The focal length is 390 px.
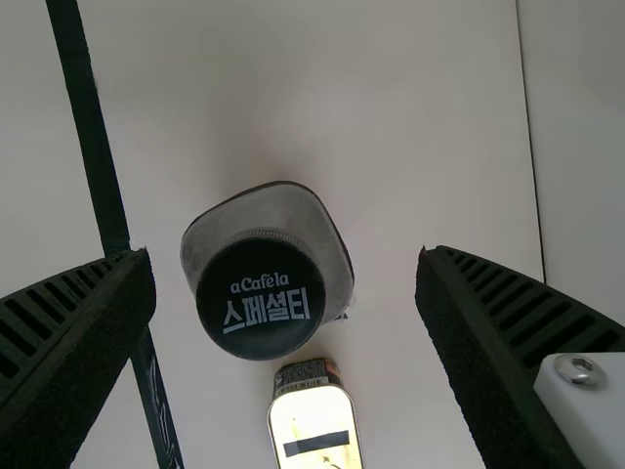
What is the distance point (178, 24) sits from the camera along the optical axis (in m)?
0.257

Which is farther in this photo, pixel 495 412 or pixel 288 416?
pixel 288 416

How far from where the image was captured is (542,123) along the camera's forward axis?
27.1 centimetres

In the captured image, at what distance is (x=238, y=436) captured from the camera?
29.2 cm

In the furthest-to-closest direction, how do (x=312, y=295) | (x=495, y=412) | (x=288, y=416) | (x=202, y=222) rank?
(x=288, y=416), (x=202, y=222), (x=312, y=295), (x=495, y=412)

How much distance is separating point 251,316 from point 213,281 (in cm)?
1.5

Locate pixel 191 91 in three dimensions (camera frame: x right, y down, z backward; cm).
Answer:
(-8.3, -9.8, -26.2)

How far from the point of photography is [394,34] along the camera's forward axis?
26.7 cm

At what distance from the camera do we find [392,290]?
0.288 metres

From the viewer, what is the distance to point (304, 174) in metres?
0.274

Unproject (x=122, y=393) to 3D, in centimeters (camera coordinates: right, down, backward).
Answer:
(-14.1, 11.8, -28.1)

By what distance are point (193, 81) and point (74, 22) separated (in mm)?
85

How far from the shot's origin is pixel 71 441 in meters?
0.073

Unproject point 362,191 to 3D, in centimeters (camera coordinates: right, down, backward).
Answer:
(3.6, -3.1, -27.8)

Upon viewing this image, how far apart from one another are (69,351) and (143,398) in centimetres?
24.8

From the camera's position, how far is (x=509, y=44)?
0.898 ft

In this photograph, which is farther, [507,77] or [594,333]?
[507,77]

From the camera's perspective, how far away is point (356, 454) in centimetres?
25.1

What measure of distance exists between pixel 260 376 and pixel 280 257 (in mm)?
202

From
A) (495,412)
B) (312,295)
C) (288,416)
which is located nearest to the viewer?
(495,412)

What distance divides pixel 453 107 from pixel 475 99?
1.7 cm

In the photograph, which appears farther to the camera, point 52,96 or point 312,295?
point 52,96

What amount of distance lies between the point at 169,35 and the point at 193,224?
0.556 feet
